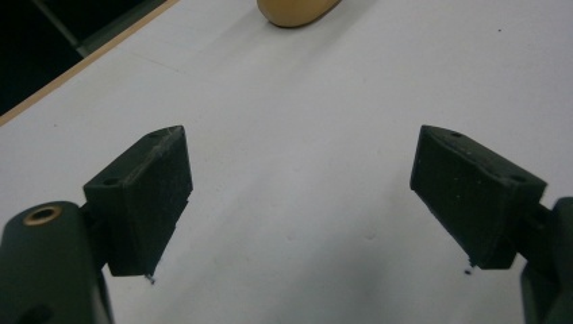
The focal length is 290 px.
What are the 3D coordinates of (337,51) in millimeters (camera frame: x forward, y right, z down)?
(219, 38, -83)

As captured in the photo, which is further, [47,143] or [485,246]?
[47,143]

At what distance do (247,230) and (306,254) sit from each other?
0.111 ft

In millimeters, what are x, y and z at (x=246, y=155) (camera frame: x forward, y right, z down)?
(182, -25, -4)

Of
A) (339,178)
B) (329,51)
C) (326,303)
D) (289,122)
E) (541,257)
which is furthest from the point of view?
(329,51)

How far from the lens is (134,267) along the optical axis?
2.90 inches

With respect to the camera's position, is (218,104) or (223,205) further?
(218,104)

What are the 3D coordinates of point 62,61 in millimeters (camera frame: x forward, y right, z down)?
(1346, -1037, -469)

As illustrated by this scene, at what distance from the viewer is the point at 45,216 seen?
66 millimetres

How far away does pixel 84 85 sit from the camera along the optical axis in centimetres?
31.8

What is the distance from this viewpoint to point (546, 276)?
0.201ft

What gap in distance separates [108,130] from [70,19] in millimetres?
1498

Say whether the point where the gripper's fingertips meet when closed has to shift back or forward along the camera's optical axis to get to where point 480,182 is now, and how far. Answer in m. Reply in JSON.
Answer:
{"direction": "back", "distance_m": 0.032}

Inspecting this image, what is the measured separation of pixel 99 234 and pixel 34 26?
1663 millimetres

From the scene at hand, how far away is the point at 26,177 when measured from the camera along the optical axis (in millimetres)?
240

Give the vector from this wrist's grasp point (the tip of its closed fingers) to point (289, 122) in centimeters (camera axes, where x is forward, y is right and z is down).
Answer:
(8.1, -0.3, -2.1)

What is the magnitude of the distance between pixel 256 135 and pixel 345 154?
0.061 metres

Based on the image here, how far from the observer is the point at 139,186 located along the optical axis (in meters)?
0.073

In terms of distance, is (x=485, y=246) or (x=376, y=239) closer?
(x=485, y=246)

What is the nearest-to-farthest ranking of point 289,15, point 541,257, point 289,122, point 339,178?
point 541,257, point 339,178, point 289,122, point 289,15

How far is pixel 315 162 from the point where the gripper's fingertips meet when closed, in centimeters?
5.7

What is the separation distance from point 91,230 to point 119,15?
180.1 centimetres

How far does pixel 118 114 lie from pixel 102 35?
152.5cm

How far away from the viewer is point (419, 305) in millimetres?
108

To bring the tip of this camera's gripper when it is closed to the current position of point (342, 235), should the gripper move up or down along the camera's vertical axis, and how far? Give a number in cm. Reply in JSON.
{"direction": "down", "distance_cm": 3.8}

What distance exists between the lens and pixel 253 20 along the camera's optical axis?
0.963 ft

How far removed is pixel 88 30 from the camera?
4.573 feet
